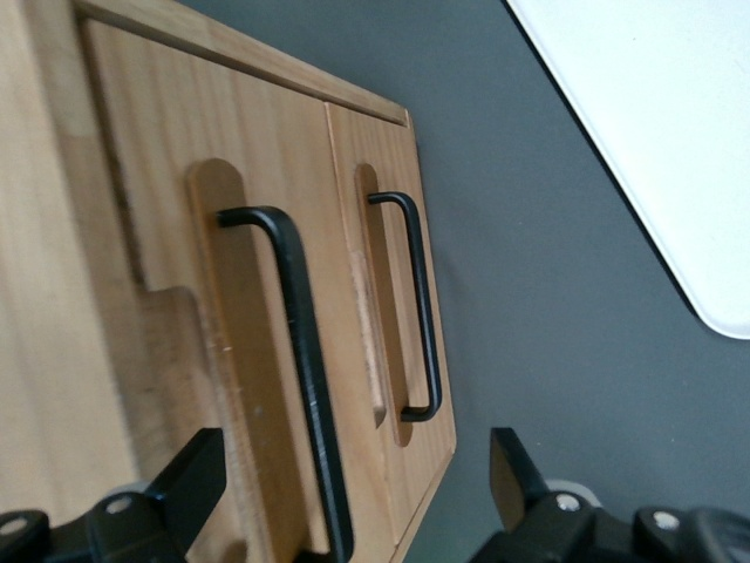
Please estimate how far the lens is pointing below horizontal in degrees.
63 deg
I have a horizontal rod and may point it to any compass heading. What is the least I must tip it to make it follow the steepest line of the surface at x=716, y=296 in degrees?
0 deg
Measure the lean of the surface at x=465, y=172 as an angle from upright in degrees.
90 deg
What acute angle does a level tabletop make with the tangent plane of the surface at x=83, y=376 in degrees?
10 deg
